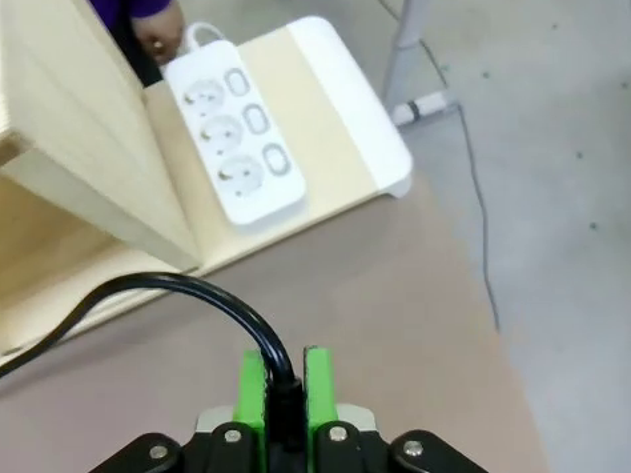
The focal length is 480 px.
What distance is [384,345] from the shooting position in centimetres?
44.5

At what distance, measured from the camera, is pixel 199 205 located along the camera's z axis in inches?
16.70

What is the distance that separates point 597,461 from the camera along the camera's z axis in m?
1.220

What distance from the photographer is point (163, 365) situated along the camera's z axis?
43.9 cm

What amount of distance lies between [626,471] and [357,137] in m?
1.506

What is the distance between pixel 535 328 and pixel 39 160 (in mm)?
1432

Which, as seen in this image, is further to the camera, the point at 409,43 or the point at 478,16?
the point at 478,16

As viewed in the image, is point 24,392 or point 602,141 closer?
point 24,392

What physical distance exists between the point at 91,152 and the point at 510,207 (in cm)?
140.0

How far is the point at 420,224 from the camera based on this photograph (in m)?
0.470

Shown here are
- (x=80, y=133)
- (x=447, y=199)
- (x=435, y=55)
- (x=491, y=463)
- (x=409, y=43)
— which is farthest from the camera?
(x=435, y=55)

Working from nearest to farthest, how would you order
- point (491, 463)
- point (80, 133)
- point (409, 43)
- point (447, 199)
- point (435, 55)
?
point (80, 133), point (491, 463), point (409, 43), point (447, 199), point (435, 55)

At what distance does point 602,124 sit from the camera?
1483 millimetres

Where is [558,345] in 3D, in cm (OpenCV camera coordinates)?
(74.1, 32.2, 131.1)

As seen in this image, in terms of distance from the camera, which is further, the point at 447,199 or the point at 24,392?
the point at 447,199

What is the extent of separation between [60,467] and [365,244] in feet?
1.290

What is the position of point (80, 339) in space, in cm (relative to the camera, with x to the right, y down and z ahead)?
(-23.8, 10.4, 44.3)

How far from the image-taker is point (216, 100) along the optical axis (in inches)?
15.93

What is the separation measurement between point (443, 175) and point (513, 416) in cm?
110.0

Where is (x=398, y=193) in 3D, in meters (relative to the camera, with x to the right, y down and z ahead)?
(0.082, -0.042, 0.469)

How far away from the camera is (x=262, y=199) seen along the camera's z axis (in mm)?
382

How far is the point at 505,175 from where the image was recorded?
143.8 cm

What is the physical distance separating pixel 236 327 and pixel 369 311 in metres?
0.127
